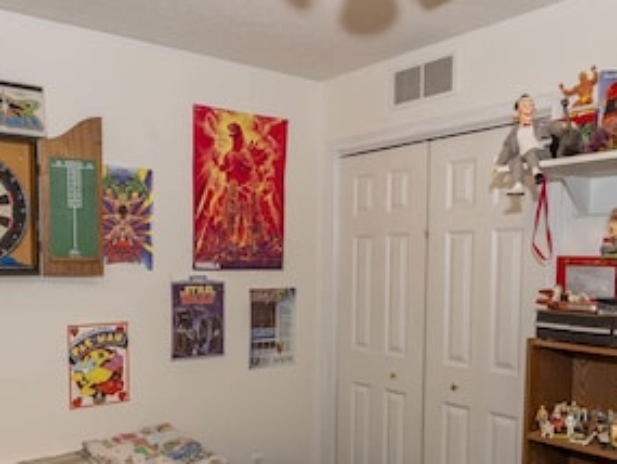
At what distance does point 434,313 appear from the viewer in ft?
9.68

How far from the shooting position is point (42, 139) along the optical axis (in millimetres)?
2621

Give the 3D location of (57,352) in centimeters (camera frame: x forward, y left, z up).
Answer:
(262, 107, -51)

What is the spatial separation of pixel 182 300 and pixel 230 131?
2.81ft

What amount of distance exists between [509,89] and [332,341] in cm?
154

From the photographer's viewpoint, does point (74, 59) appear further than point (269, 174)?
No

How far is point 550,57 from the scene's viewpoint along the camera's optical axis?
2556 mm

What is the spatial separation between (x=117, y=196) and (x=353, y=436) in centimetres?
173

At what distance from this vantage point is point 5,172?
2.52 m

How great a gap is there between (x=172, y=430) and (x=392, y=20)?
6.40 ft

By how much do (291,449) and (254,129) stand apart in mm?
1696

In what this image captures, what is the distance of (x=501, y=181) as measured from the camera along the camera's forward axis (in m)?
2.69

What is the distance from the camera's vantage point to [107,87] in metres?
2.82

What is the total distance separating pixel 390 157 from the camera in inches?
126

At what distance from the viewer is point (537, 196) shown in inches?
100

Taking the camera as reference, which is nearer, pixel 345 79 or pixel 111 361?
pixel 111 361

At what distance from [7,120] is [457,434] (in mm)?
2309

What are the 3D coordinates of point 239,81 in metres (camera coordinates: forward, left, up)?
(3.24, 0.35, 0.72)

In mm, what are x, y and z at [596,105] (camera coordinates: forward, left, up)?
(2137, -904, 386)

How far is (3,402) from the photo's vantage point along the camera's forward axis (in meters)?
2.47

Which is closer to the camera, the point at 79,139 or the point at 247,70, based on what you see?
the point at 79,139
